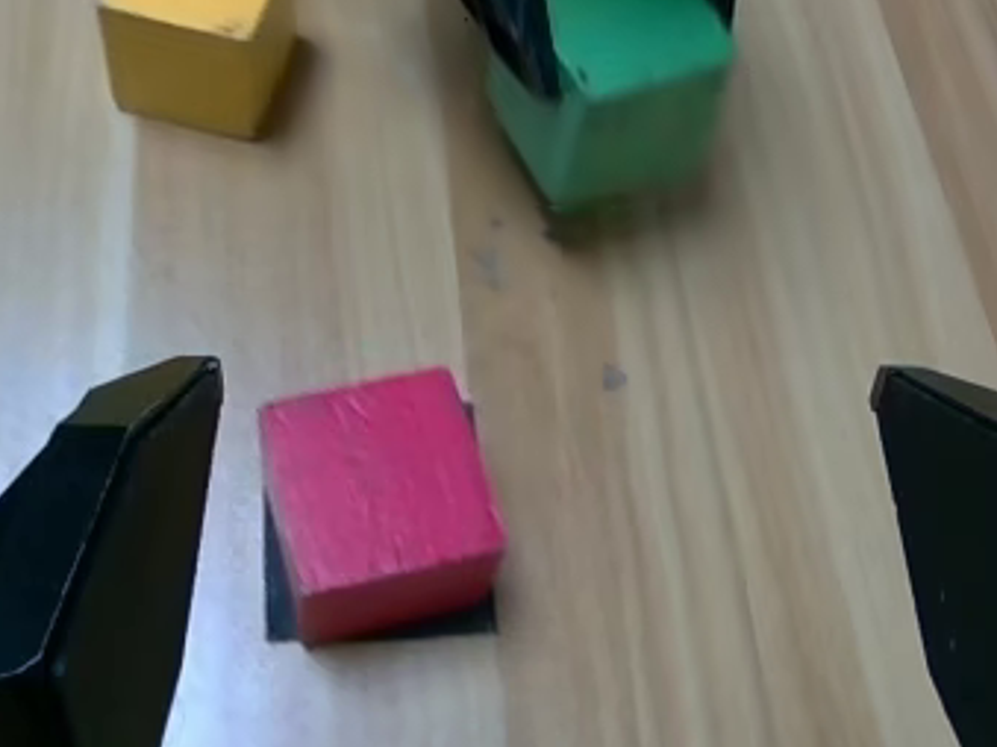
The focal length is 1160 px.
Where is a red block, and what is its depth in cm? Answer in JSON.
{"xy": [377, 498], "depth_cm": 22.4}
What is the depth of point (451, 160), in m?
0.310
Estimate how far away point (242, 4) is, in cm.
28.1
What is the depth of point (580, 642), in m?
0.249
